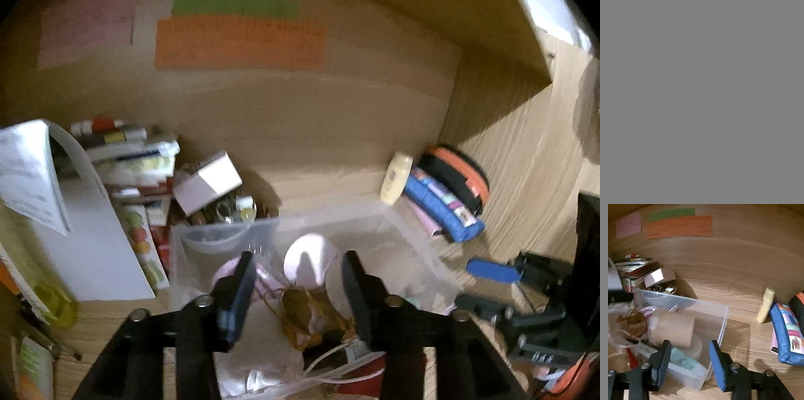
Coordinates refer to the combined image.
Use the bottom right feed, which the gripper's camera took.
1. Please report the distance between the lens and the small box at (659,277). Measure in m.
I'd say 0.30 meters.
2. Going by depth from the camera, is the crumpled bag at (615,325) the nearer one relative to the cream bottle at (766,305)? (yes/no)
yes
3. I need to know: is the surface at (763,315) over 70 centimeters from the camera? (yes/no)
no
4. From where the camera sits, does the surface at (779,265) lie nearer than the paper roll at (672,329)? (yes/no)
no
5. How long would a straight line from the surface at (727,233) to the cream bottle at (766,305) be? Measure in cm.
The distance is about 21 centimeters.
